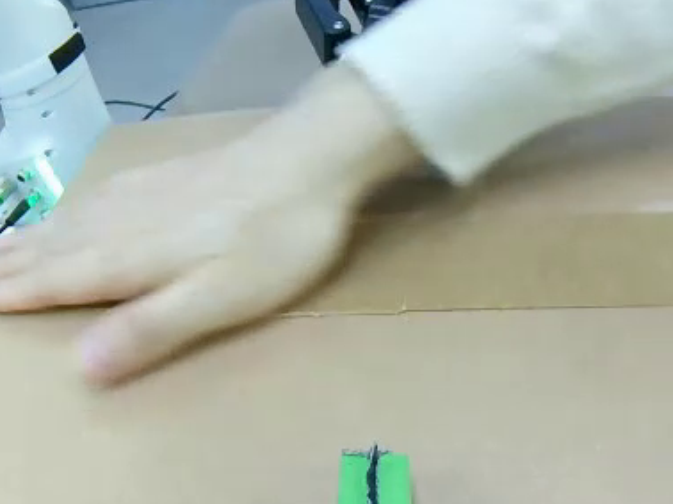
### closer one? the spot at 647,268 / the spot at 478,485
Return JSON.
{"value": "spot at 478,485"}

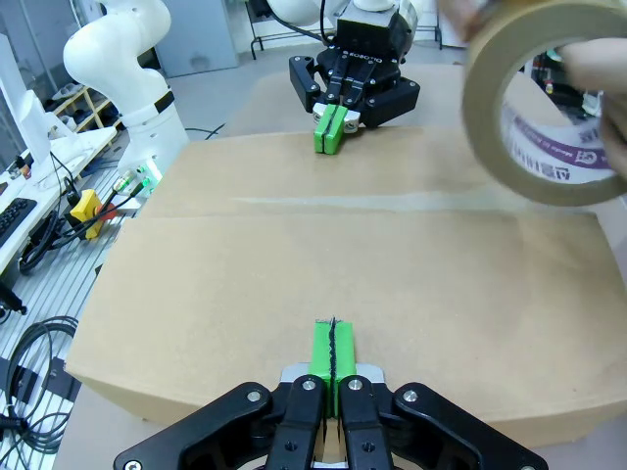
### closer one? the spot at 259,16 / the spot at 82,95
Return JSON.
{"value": "spot at 82,95"}

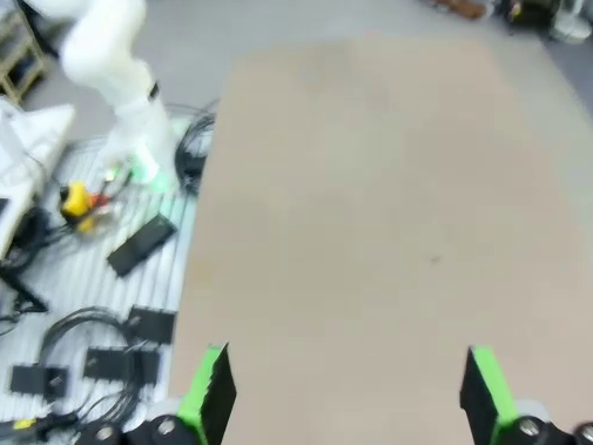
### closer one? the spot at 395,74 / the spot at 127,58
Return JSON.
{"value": "spot at 127,58"}

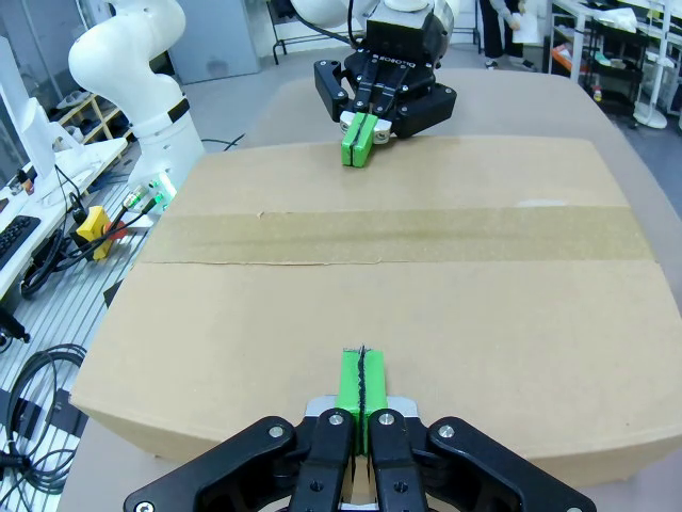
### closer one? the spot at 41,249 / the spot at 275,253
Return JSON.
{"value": "spot at 275,253"}

